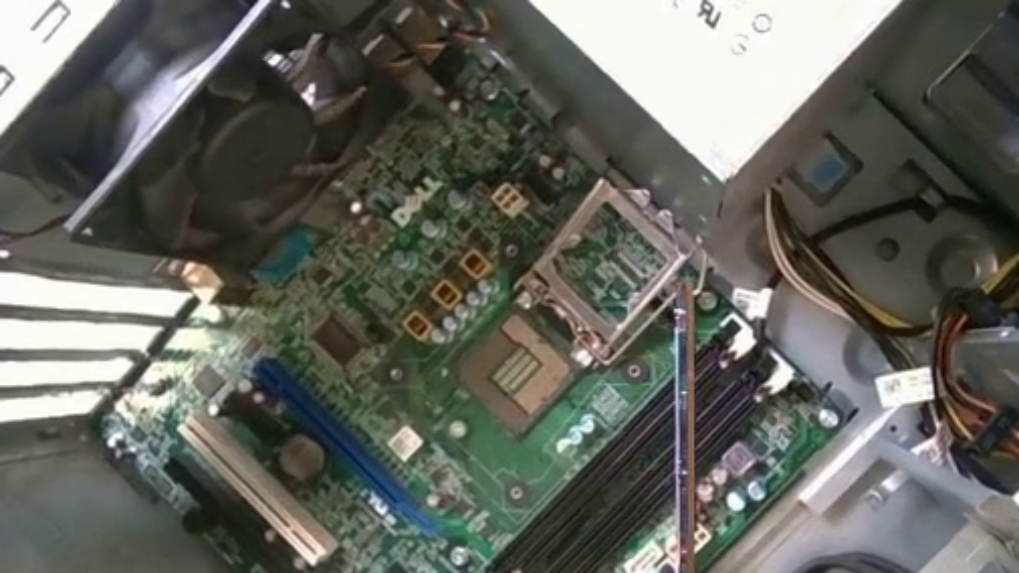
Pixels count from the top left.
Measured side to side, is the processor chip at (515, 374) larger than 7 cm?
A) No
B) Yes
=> A
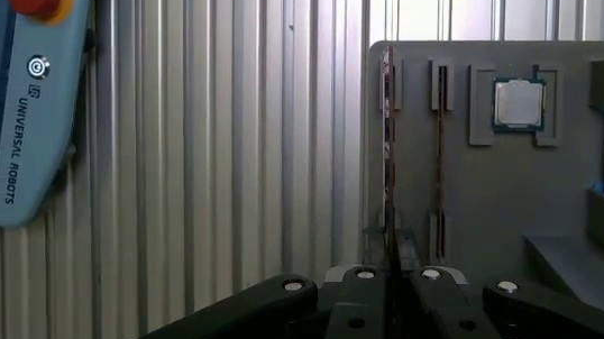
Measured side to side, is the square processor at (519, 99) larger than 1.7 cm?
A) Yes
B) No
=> A
